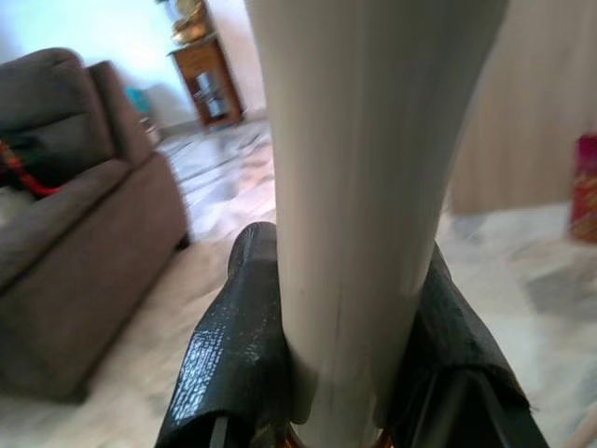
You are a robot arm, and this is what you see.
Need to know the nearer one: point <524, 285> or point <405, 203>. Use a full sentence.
Comparing point <524, 285> and point <405, 203>, the smaller distance from the camera belongs to point <405, 203>.

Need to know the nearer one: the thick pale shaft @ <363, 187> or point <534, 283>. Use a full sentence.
Comparing the thick pale shaft @ <363, 187> and point <534, 283>, the smaller distance from the camera belongs to the thick pale shaft @ <363, 187>.

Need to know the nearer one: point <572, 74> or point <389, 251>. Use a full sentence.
Comparing point <572, 74> and point <389, 251>, the smaller distance from the camera belongs to point <389, 251>.

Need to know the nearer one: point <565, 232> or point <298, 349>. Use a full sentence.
Comparing point <565, 232> and point <298, 349>, the smaller distance from the camera belongs to point <298, 349>.

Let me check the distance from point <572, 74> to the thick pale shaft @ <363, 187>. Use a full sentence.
distance from point <572, 74> to the thick pale shaft @ <363, 187> is roughly 119.8 cm

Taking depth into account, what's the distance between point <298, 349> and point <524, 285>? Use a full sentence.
The actual distance between point <298, 349> and point <524, 285> is close to 112.2 cm.

